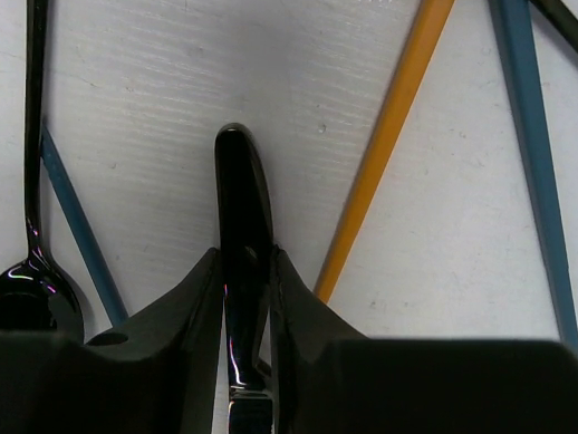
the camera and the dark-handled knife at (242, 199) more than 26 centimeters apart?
no
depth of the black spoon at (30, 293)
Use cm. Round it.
14 centimeters
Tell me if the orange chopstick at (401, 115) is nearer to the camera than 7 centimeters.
no
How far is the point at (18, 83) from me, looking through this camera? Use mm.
118 millimeters
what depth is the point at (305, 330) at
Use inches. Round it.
3 inches
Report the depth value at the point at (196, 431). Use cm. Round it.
8 centimeters
